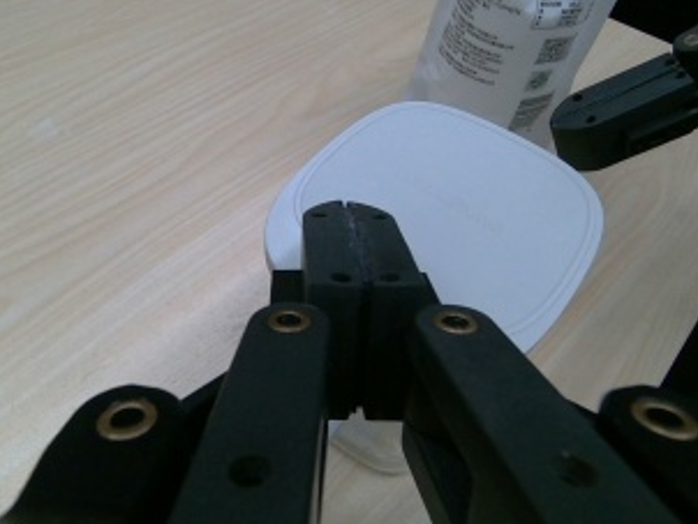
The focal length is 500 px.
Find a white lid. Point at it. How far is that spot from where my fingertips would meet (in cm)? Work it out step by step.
Where the fingertips would meet: pixel (334, 225), depth ~ 10.8 cm
White lid: pixel (468, 218), depth ~ 11.7 cm
Forward = object depth - fingertip depth = 11.7 - 10.8 = 0.9 cm
Right of the fingertips ~ 3.2 cm
Down from the fingertips ~ -0.2 cm
Straight-line distance = sqrt(forward**2 + right**2 + down**2) = sqrt(0.9**2 + 3.2**2 + (-0.2)**2) = 3.3 cm
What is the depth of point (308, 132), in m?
0.32
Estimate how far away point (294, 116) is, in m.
0.33
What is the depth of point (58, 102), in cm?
32.5
